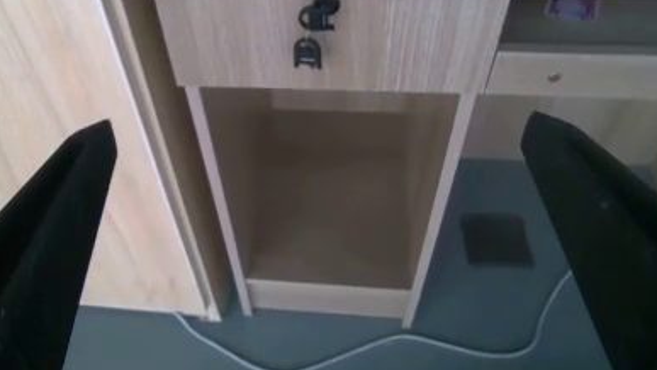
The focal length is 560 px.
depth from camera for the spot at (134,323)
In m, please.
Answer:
It's roughly 0.856 m from the lens.
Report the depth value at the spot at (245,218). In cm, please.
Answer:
75.9 cm, roughly.
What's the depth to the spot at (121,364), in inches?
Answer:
Close to 32.3 in.
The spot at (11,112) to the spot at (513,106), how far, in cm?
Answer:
Around 77.1 cm, point to point.
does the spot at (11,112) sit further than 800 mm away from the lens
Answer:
Nope
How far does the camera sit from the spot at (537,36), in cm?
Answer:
Its depth is about 47.2 cm.
